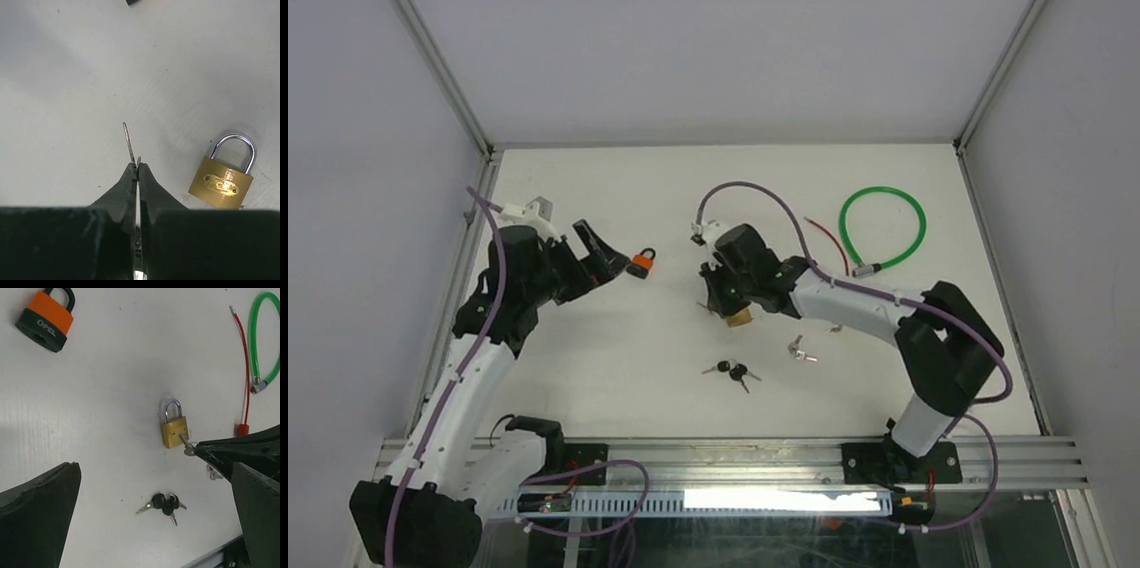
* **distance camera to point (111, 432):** 0.34 metres.
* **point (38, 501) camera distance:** 0.10 metres.
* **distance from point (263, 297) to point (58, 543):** 0.65 metres.
